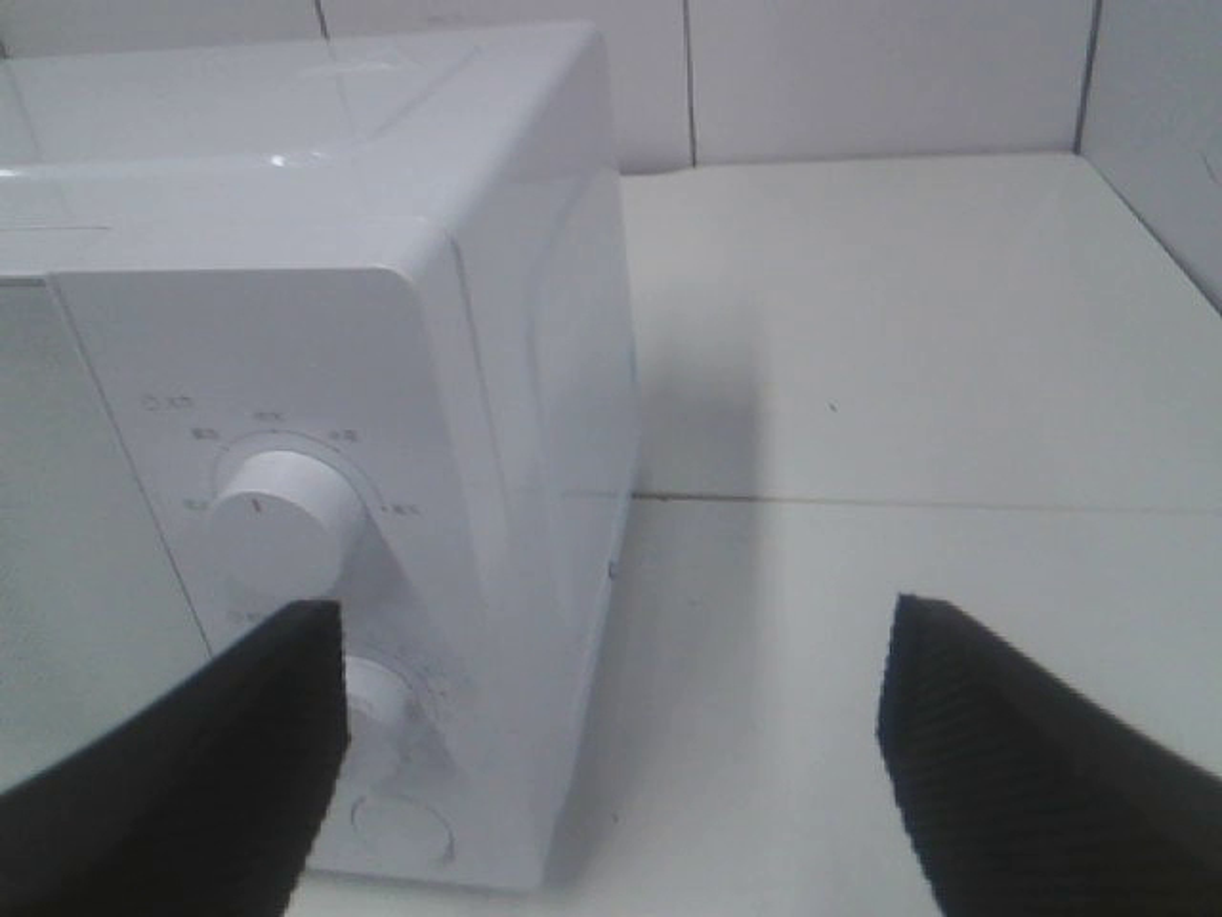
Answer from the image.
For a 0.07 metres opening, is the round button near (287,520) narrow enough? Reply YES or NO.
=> YES.
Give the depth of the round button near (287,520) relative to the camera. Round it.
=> 24 centimetres or so.
